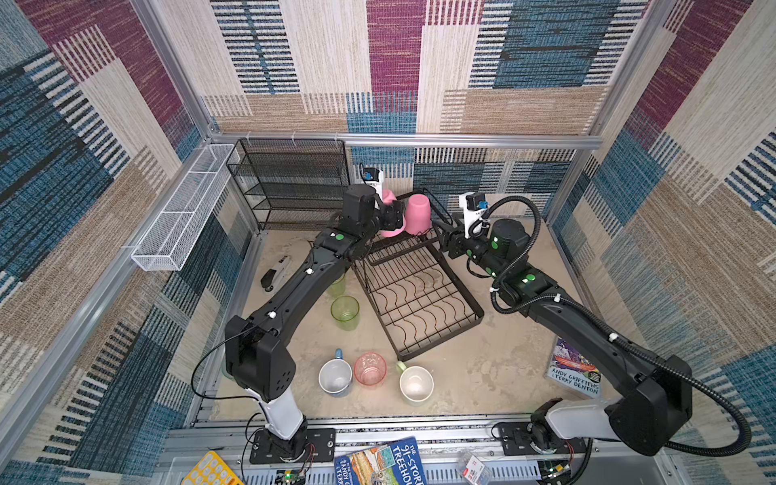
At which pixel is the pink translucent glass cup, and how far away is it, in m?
(370, 368), 0.862 m
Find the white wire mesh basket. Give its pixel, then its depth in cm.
(175, 226), 75.1 cm
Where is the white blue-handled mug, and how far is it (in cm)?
(335, 375), 82.9 cm
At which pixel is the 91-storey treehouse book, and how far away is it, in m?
(395, 462), 0.703 m
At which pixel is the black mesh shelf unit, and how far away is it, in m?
(259, 165), 1.049 m
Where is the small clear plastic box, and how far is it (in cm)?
(472, 468), 70.0 cm
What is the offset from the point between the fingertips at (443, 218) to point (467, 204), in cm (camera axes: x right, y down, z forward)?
3.1, -1.8, -11.4
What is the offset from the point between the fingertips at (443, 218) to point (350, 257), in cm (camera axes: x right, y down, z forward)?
-20.3, 9.0, -15.5
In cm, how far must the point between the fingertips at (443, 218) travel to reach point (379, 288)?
37.6
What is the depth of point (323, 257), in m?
0.56
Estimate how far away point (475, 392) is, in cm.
83.1
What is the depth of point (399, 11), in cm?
72.3
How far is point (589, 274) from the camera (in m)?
1.04
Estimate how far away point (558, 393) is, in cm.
82.9
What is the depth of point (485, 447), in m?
0.75
